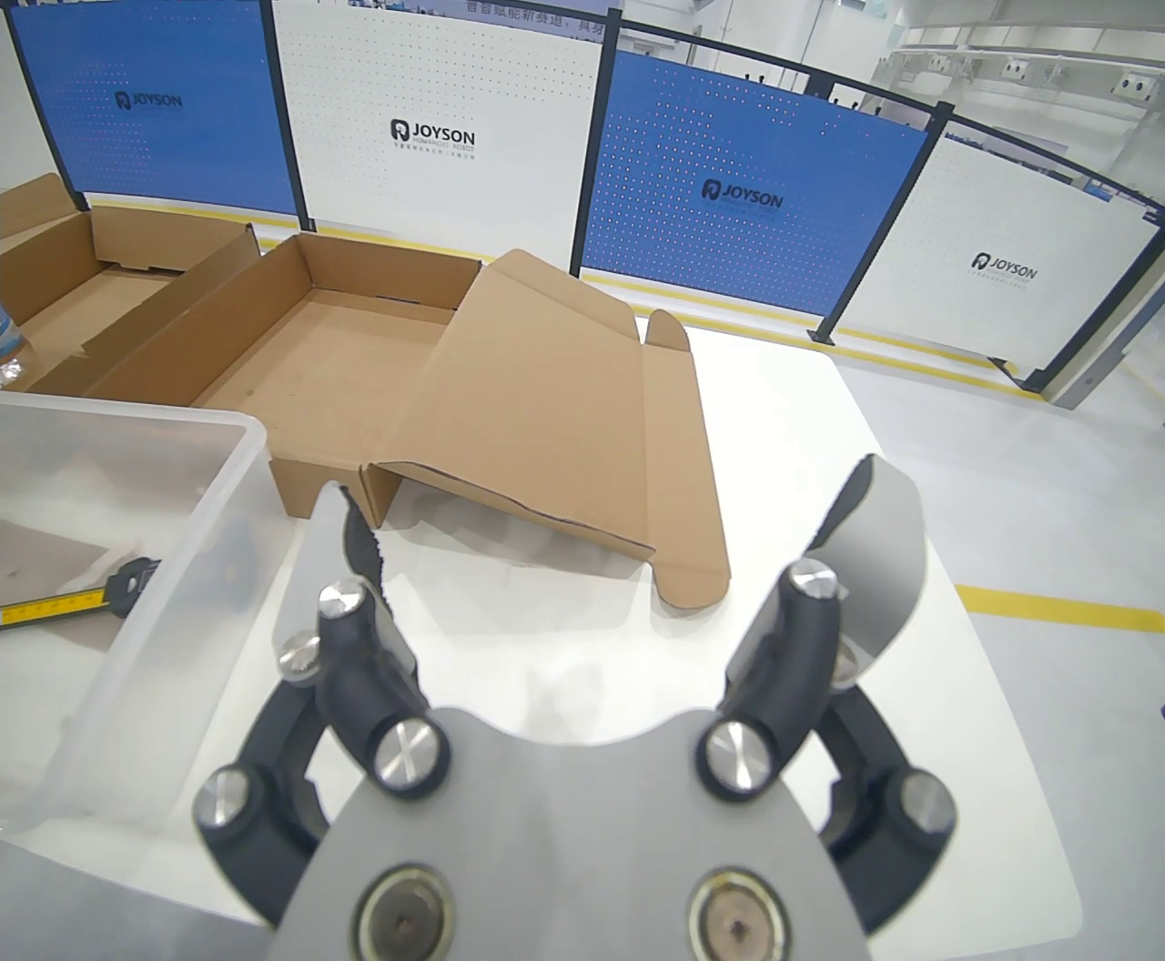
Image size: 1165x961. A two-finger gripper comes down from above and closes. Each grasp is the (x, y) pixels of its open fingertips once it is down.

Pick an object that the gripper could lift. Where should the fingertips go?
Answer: [[634, 329], [694, 339]]

